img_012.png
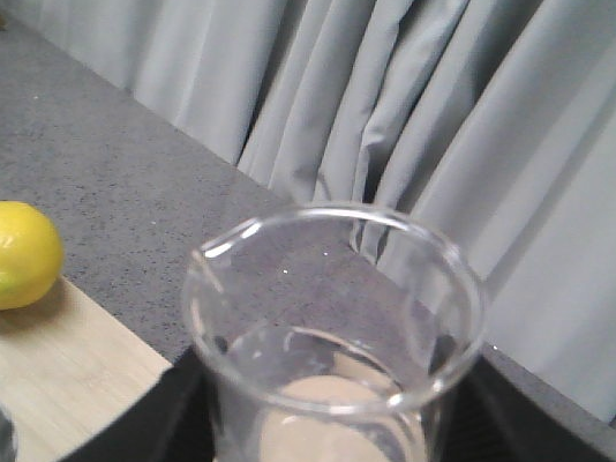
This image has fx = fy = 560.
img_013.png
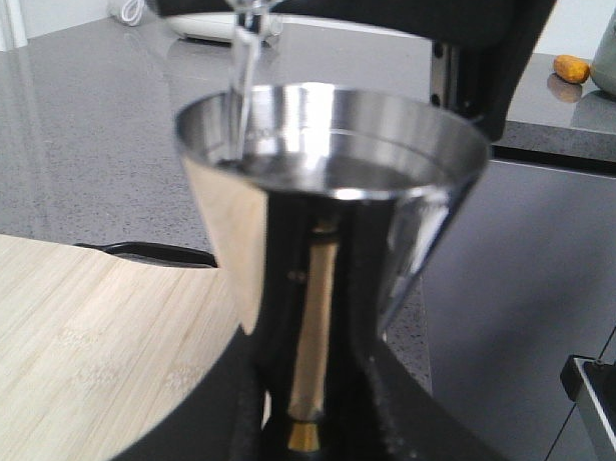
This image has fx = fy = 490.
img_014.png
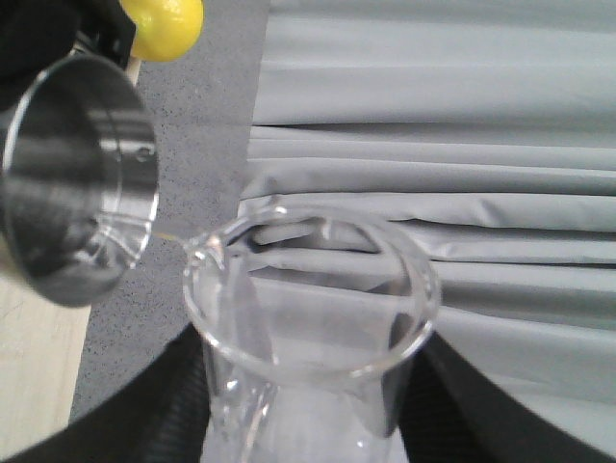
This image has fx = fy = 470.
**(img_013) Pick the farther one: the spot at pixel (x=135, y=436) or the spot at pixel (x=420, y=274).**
spot at pixel (x=135, y=436)

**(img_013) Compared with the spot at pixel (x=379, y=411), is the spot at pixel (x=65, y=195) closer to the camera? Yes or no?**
No.

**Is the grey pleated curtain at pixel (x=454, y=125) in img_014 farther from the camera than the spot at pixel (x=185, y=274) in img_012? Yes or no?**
Yes.

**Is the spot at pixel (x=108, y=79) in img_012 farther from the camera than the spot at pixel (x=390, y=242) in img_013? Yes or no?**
Yes.

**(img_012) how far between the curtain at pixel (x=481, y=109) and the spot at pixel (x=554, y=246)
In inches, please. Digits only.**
6.7

